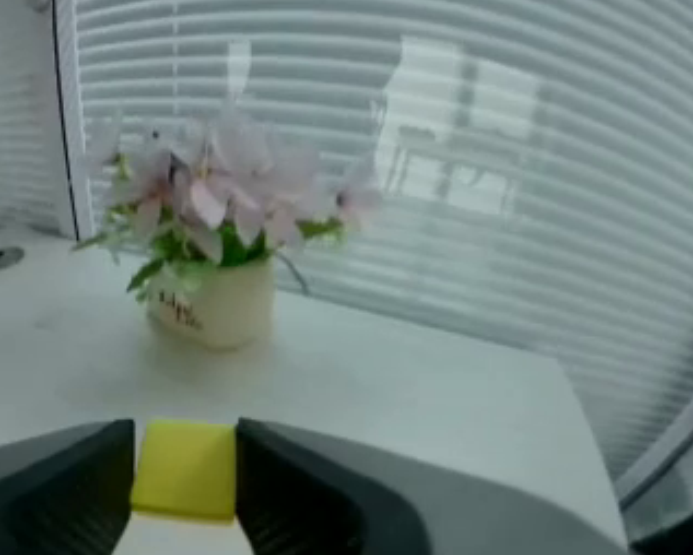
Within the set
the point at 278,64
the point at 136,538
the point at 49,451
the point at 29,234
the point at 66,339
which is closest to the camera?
the point at 49,451

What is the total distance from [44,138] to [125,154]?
0.987 feet

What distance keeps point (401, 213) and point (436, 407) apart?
18.8 centimetres

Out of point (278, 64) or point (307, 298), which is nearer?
point (278, 64)

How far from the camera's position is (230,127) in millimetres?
199

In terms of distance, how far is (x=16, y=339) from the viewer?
19.2cm

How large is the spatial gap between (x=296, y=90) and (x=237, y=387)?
28.6cm

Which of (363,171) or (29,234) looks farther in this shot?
(29,234)

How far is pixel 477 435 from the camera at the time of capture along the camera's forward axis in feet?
0.88

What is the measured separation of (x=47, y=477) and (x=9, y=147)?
55.7 centimetres

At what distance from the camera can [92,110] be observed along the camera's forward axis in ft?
0.99

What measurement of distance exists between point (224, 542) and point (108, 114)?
0.45 meters

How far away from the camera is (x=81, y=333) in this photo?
9.04 inches

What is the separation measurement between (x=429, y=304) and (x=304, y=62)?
0.29 m

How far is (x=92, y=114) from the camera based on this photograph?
0.30 meters

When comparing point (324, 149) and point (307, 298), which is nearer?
point (324, 149)

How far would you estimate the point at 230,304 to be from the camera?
0.25 metres

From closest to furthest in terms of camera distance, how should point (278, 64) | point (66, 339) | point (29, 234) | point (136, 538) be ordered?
point (136, 538) → point (66, 339) → point (278, 64) → point (29, 234)

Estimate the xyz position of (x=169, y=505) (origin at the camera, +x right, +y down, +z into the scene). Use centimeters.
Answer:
(-5.0, 7.7, 8.5)

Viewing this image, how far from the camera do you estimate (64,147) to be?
0.31 m

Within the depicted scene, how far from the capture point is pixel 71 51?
0.847 feet

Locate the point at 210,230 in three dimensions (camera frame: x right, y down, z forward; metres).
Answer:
(-0.087, -0.031, 0.204)

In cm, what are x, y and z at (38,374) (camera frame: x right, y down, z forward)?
(-23.2, 8.5, 17.8)
